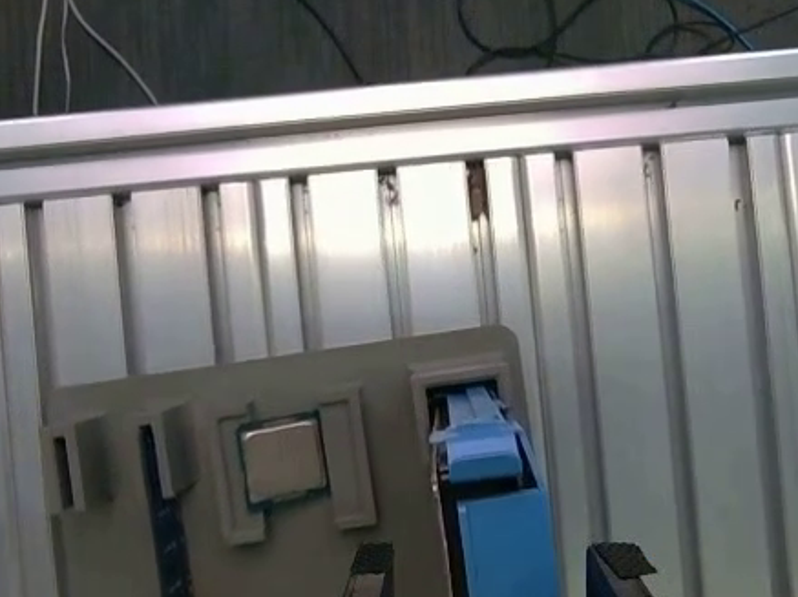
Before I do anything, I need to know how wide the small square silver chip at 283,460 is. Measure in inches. The small square silver chip at 283,460: about 1.2 in.
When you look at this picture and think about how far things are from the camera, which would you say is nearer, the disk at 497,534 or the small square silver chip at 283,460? Pretty sure it's the disk.
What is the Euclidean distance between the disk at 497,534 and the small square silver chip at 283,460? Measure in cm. Approximately 16.3 cm.
